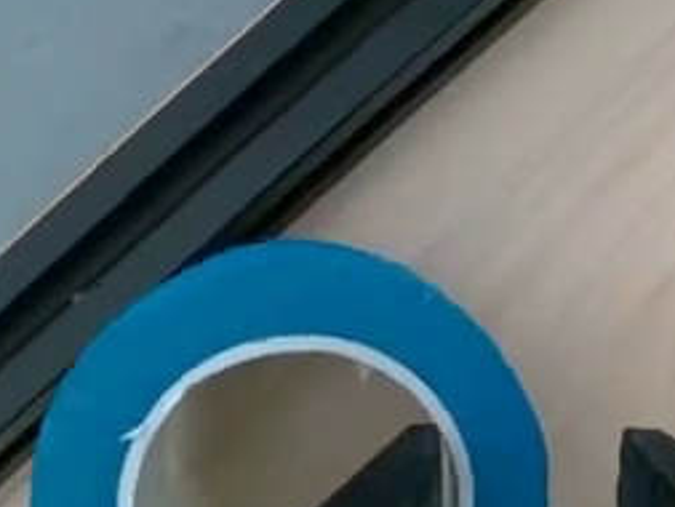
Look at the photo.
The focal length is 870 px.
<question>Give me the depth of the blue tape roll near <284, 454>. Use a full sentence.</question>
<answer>The z-distance from the camera to the blue tape roll near <284, 454> is 13 centimeters.</answer>
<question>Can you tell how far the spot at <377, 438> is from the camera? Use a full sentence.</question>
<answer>The distance between the lens and the spot at <377, 438> is 13 centimeters.</answer>
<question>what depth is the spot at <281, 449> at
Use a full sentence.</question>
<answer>Measured from the camera, the spot at <281, 449> is 13 centimeters away.</answer>
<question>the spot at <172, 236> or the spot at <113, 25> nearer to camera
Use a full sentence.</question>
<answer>Between the spot at <172, 236> and the spot at <113, 25>, the lens is nearest to the spot at <172, 236>.</answer>
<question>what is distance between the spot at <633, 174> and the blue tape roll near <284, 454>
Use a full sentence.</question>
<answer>The Euclidean distance from the spot at <633, 174> to the blue tape roll near <284, 454> measures 7 centimeters.</answer>
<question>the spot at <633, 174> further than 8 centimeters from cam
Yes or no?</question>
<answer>Yes.</answer>
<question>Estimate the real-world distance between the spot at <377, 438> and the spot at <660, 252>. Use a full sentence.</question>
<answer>Measured in 3D, the distance from the spot at <377, 438> to the spot at <660, 252> is 5 centimeters.</answer>
